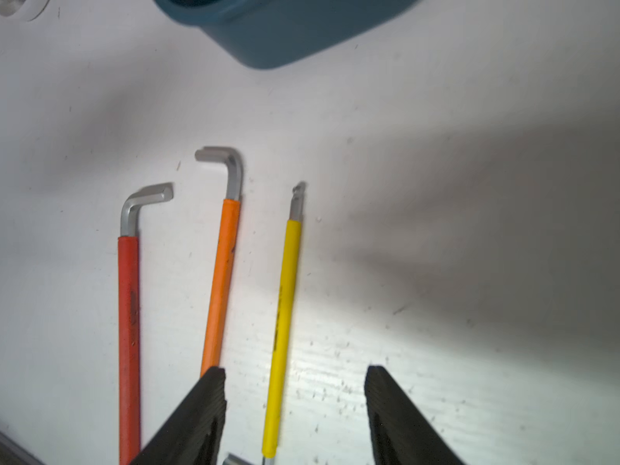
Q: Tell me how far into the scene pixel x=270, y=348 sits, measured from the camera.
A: Approximately 6.7 in
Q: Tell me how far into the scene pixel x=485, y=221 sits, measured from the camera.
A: Approximately 5.4 in
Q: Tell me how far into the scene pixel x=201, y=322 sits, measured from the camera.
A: Approximately 7.4 in
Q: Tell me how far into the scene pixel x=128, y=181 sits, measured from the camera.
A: Approximately 8.5 in
